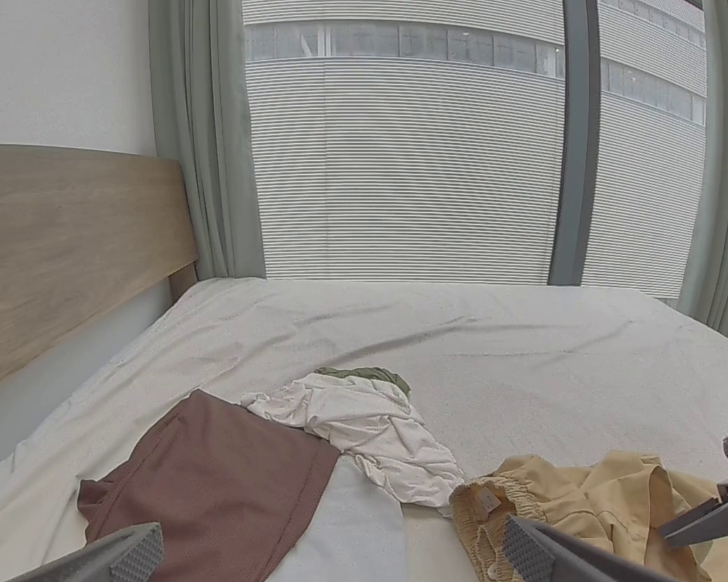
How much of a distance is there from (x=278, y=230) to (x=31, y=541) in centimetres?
134.6

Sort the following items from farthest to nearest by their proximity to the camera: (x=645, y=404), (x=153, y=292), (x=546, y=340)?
(x=153, y=292) → (x=546, y=340) → (x=645, y=404)

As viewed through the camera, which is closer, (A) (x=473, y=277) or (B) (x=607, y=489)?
(B) (x=607, y=489)

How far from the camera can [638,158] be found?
1463 mm

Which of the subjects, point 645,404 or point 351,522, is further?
point 645,404

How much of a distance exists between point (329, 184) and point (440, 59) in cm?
69.4

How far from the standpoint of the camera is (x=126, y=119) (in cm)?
98.5

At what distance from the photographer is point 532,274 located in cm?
166.0

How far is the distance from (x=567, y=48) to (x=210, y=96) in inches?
59.42

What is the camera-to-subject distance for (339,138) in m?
1.434

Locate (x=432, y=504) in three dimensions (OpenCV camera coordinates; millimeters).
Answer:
(87, 249, 386)

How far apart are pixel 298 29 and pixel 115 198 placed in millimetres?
1020

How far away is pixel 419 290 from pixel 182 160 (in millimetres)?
1000

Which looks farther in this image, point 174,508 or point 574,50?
point 574,50

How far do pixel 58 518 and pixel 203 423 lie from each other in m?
0.226

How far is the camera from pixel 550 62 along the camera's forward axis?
142.3 centimetres

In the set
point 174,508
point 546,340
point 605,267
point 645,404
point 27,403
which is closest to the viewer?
point 174,508

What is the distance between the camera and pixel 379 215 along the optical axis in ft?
4.990

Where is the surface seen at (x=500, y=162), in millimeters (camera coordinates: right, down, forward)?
(588, -559, 1519)

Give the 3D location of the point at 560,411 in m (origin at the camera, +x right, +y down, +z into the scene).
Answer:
(0.356, 0.204, 0.593)

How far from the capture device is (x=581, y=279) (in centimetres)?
156.9

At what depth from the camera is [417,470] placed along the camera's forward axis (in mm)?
426

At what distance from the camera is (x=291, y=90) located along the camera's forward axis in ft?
4.491
